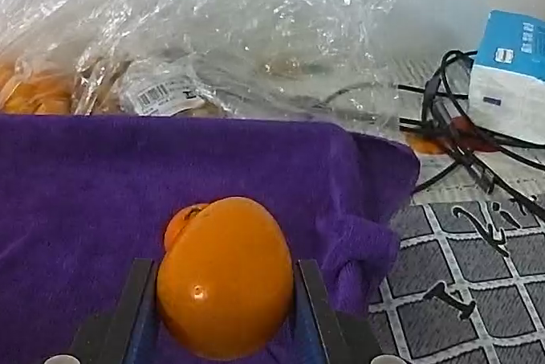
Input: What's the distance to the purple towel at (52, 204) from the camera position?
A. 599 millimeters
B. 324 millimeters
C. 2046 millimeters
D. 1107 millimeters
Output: B
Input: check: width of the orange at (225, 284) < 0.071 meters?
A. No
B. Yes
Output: B
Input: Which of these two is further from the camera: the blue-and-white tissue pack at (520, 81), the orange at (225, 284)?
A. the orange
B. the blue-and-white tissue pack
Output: B
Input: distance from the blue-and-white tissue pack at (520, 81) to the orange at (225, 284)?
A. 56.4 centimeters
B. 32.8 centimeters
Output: B
